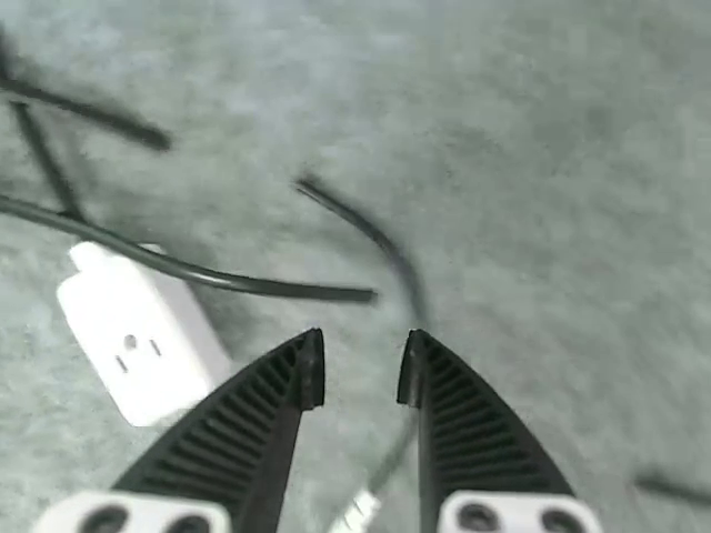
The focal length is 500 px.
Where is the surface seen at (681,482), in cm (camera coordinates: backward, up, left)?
(-18.5, -8.0, -11.6)

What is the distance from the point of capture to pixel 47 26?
141mm

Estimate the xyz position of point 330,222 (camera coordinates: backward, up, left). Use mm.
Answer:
(-157, 14, 12)

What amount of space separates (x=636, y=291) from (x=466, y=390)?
0.300 feet

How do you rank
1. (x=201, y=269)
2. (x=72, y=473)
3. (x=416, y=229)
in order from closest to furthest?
(x=201, y=269) < (x=416, y=229) < (x=72, y=473)

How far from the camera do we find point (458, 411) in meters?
0.098

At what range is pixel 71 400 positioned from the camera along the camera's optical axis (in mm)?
175

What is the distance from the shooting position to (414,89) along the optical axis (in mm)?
146

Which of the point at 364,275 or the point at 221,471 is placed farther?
the point at 364,275

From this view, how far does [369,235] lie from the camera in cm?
15.8

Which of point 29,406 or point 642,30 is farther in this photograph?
point 29,406

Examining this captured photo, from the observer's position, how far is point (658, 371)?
172mm

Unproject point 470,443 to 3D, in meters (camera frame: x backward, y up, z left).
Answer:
(-0.090, -0.032, -0.019)

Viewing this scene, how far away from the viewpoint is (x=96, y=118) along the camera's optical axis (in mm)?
145

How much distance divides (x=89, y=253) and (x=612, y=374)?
17.2cm

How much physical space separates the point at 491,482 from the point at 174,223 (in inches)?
4.76

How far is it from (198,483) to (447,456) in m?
0.042

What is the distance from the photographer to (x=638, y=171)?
0.153m

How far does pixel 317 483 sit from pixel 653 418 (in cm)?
12.3

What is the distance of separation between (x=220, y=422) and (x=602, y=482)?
15.4 centimetres

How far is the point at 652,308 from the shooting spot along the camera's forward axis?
166 millimetres

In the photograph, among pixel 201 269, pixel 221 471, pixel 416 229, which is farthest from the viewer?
pixel 416 229
